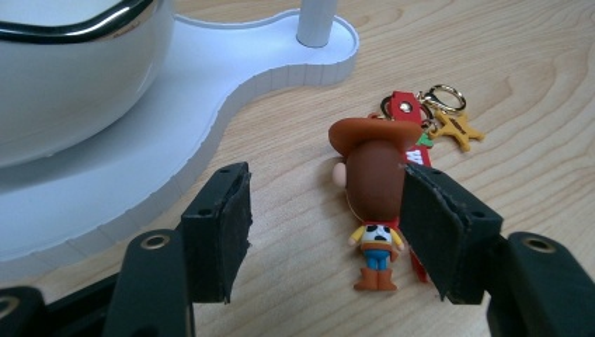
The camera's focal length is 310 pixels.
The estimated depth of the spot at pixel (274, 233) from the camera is 13 cm.
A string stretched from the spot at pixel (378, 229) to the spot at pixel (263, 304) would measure 5 cm.
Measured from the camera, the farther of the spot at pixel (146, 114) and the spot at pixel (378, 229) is the spot at pixel (146, 114).
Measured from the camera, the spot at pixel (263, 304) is 11 cm away.
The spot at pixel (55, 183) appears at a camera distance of 12 cm.
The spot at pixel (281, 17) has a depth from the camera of 19 cm.
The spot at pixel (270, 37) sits 18 cm from the camera.
